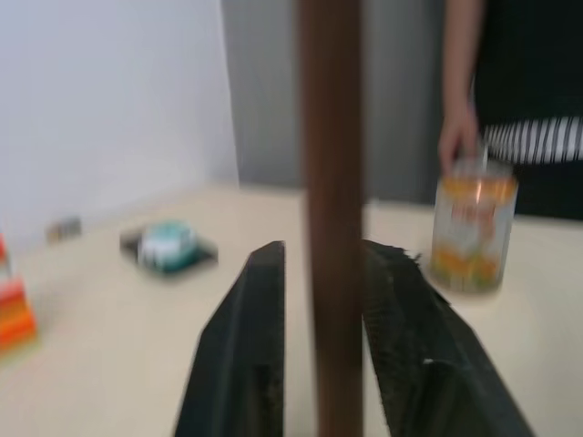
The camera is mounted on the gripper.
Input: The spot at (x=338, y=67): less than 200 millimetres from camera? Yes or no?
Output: Yes
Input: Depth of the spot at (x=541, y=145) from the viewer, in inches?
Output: 24.3 inches.
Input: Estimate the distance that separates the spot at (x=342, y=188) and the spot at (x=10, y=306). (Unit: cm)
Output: Approximately 31.5 centimetres.
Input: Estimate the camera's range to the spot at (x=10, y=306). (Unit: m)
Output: Its depth is about 0.277 metres.
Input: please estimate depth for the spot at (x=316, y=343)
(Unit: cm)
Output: Depth: 8.9 centimetres.
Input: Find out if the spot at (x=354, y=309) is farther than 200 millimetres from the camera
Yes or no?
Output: No
